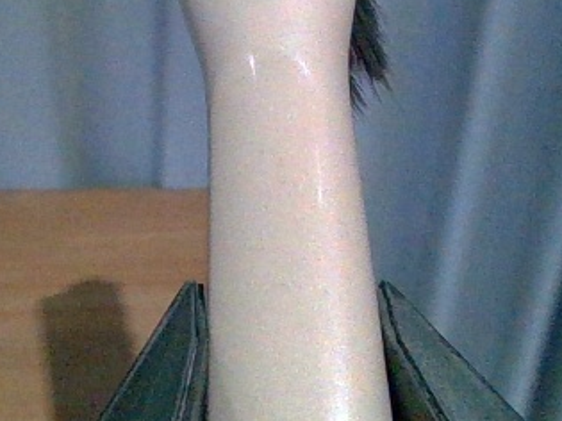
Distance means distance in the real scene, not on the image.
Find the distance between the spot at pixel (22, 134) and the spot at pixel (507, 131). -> ~55.6 cm
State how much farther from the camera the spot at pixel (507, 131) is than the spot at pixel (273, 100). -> ~76.0 cm
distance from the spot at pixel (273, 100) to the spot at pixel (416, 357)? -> ~3.8 cm
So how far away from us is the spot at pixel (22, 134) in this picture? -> ~73.2 cm
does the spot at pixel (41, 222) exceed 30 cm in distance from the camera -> yes
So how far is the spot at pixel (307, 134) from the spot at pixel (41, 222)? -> ~62.6 cm
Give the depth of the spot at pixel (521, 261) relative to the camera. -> ~93.4 cm
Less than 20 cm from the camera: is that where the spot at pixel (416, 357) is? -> yes
